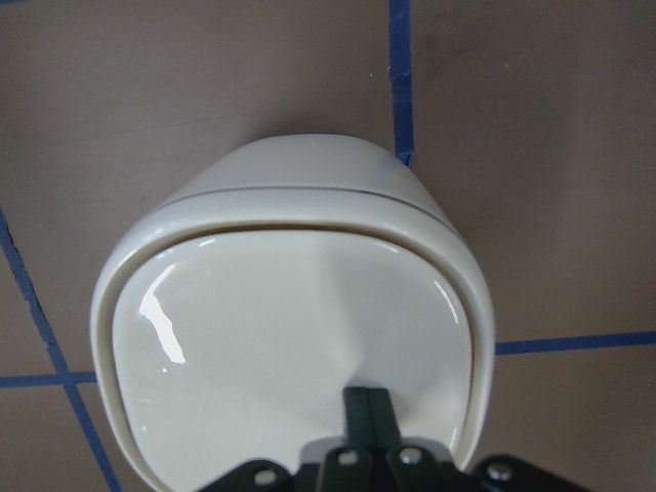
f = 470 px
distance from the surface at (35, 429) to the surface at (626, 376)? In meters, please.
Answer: 0.428
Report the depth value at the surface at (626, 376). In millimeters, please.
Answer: 315
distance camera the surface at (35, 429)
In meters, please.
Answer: 0.358
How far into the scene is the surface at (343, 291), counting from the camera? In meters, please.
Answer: 0.140
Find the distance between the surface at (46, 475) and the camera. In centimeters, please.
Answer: 37.9
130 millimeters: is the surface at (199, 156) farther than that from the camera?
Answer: Yes.
